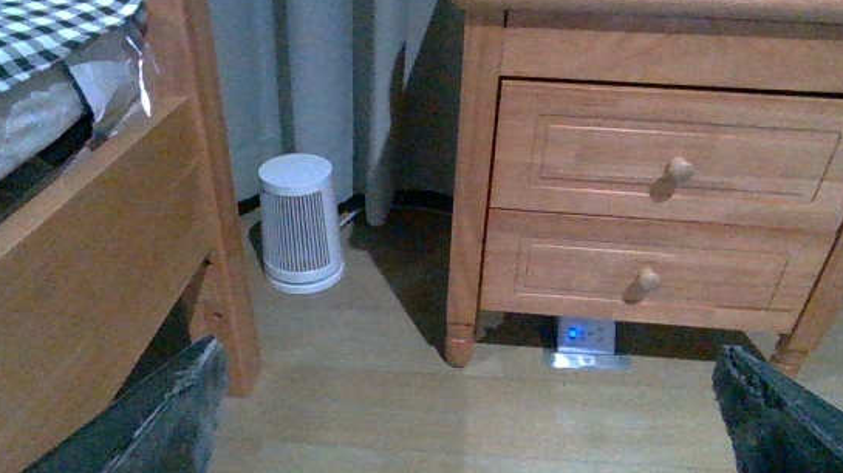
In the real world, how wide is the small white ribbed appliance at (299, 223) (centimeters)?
Approx. 11.9 cm
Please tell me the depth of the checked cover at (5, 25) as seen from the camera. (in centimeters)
Approx. 40.7 cm
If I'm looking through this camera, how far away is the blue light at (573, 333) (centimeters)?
Approx. 87.8 cm
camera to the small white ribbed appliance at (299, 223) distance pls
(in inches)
Approx. 36.2 in
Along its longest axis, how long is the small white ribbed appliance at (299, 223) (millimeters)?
Approx. 221 mm
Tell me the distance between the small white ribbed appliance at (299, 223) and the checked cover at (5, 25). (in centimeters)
Approx. 53.6 cm
